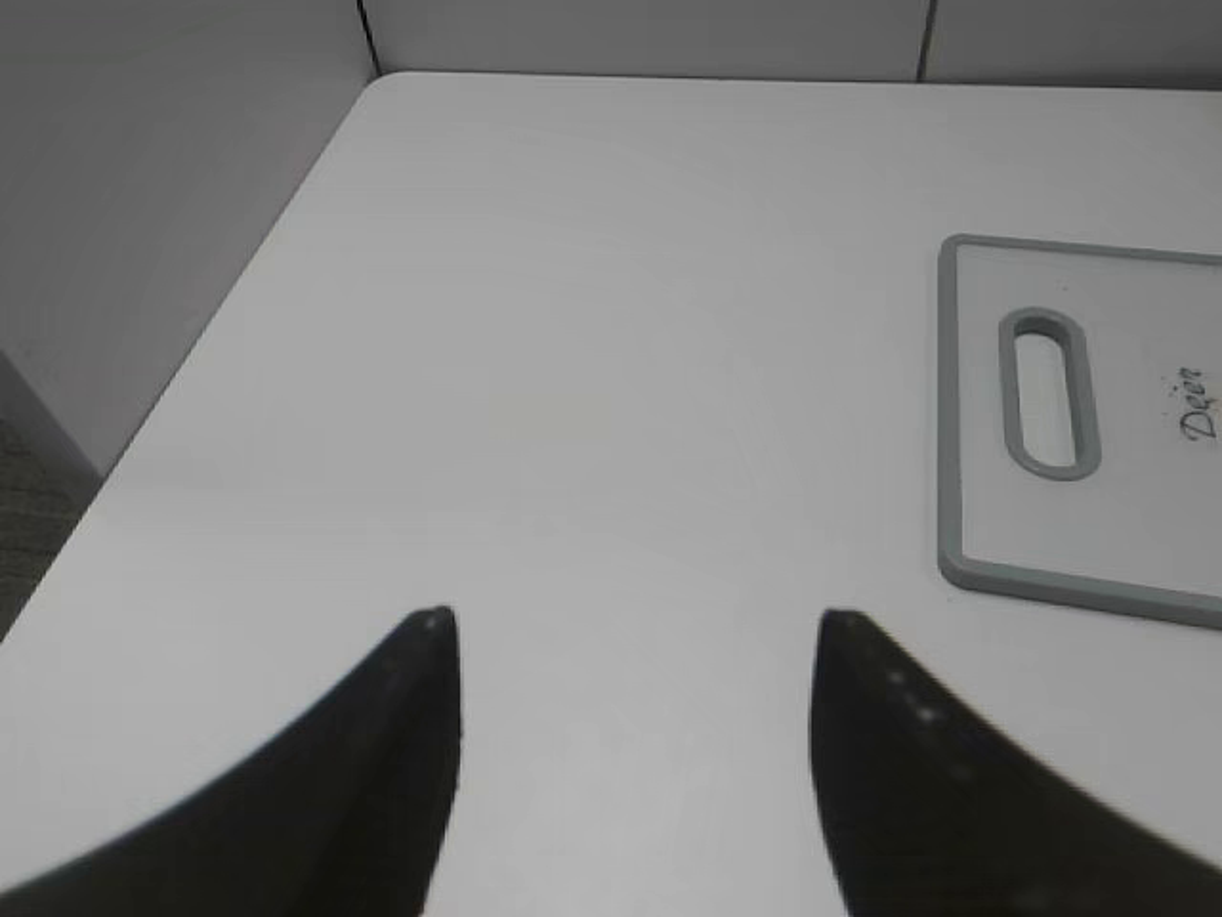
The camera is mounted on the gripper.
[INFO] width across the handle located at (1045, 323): 1.6 in
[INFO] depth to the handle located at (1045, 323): 19.2 in
